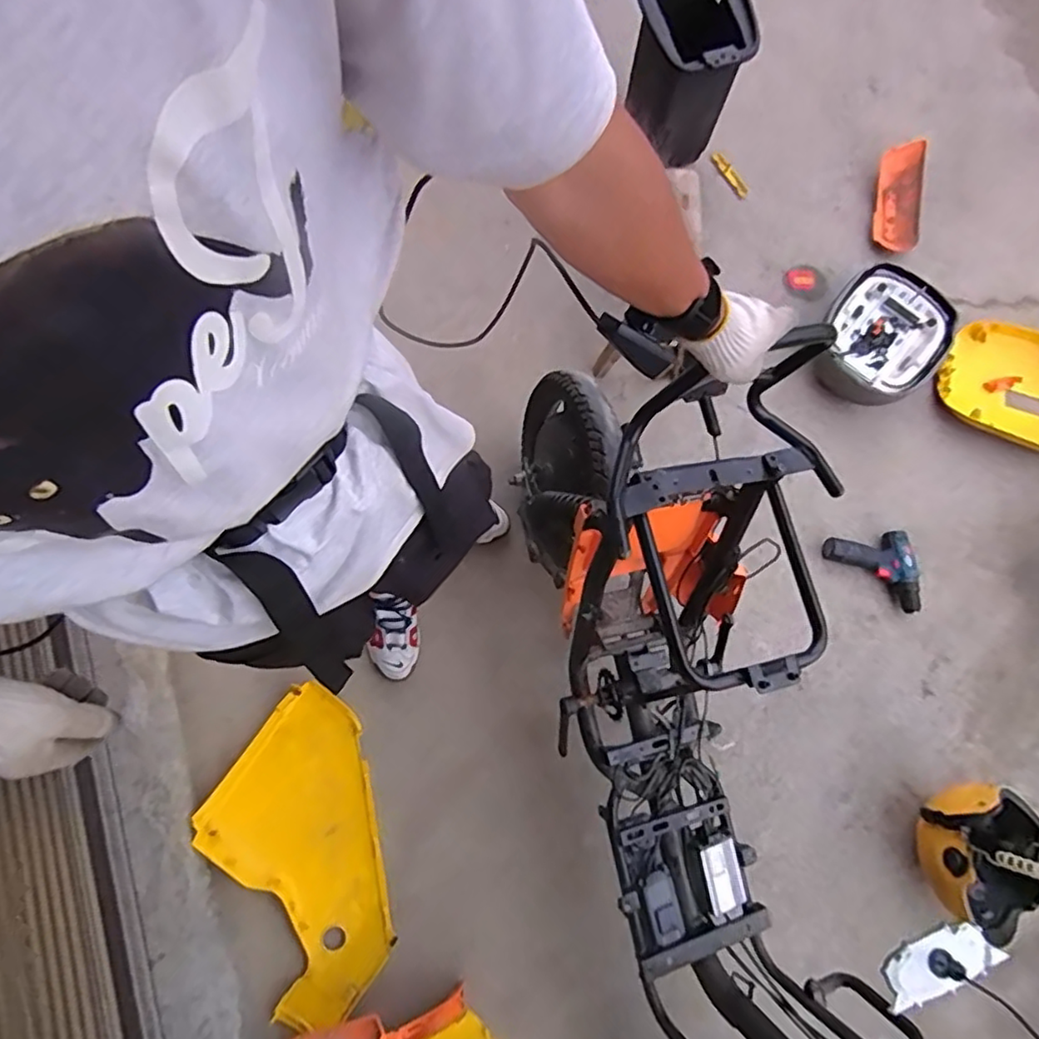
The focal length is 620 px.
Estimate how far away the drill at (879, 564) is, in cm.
139.1
